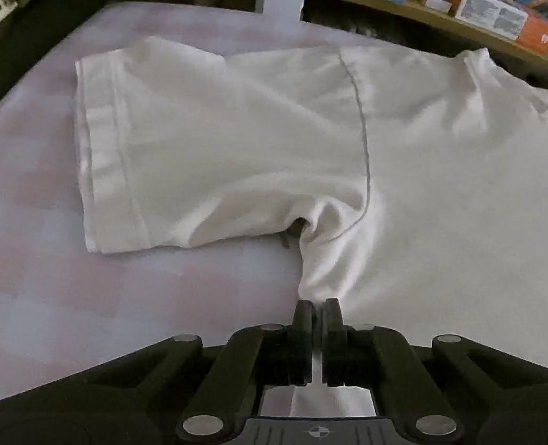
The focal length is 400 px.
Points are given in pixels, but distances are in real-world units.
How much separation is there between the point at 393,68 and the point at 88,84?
24.3cm

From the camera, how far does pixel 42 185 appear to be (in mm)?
190

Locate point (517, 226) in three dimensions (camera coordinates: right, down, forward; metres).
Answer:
(0.152, 0.003, 0.217)

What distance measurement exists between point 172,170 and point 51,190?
0.224 feet

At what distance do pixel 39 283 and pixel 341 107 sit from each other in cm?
21.6

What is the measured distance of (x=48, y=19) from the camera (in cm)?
26.2

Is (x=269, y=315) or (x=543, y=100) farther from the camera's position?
(x=543, y=100)

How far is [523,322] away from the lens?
17.3 centimetres

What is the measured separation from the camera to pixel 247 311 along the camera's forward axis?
16.4 cm

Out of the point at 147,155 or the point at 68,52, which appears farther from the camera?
the point at 68,52

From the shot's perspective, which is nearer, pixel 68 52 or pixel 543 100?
pixel 68 52

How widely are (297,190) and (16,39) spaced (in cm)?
24.8

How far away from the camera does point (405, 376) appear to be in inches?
2.93

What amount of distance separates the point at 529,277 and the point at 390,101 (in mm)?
162

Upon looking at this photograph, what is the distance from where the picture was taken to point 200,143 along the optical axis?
225 millimetres

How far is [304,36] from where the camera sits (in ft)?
1.102

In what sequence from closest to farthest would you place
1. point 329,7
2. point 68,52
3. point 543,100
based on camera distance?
point 68,52 → point 543,100 → point 329,7

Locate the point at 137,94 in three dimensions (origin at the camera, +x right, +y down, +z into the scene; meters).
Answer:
(-0.093, -0.084, 0.247)

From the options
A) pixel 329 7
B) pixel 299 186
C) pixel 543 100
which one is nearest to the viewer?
pixel 299 186

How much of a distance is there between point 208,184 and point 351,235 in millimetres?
77

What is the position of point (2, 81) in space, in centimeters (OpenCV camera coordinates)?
(-20.2, -9.9, 22.8)

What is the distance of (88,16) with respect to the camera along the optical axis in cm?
31.5

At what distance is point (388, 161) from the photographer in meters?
0.236
